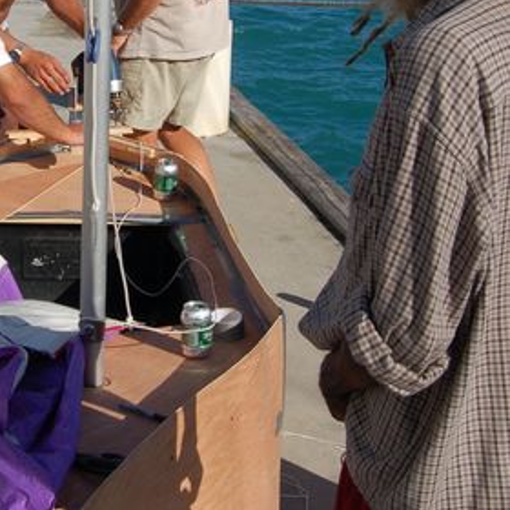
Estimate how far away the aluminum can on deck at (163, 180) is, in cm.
380.1
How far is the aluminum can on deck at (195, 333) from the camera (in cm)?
282.6
